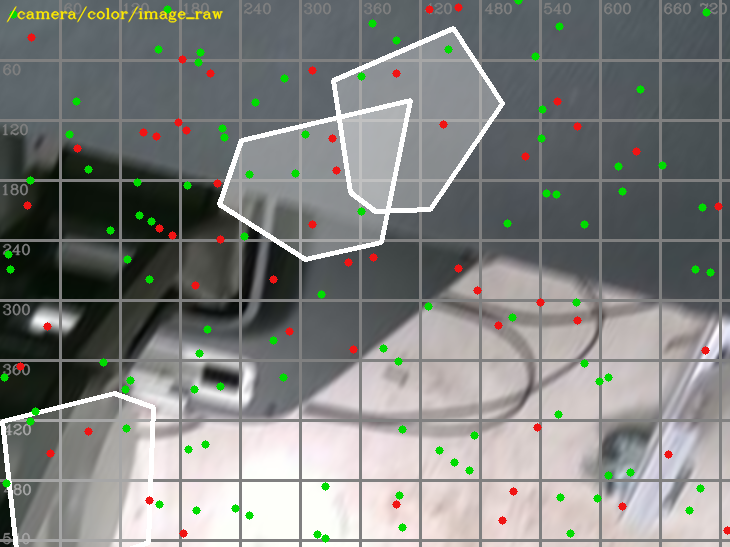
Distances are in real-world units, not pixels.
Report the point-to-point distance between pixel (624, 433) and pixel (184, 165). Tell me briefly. They're about 119 cm apart.
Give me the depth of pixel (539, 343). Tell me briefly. Roughly 126 cm.
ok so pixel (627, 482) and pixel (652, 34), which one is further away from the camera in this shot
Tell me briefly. My answer is pixel (627, 482).
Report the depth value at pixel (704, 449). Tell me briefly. About 132 cm.
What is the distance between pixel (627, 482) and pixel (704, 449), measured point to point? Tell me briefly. roughly 11 cm
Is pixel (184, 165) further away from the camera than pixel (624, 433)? No.
